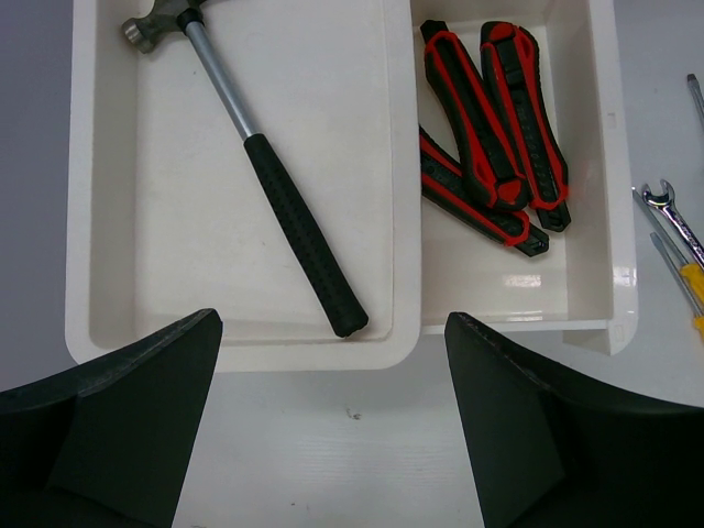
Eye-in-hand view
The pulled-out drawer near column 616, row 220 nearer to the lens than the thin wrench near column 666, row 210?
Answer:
Yes
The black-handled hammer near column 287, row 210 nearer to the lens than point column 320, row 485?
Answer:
Yes
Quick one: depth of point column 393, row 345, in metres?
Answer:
0.232m or so.
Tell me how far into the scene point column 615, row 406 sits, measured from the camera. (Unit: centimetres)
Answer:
Its depth is about 6.9cm.
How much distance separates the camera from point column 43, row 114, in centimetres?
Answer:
It's roughly 46.5cm from the lens.
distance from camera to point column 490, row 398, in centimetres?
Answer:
Approximately 10.5cm.
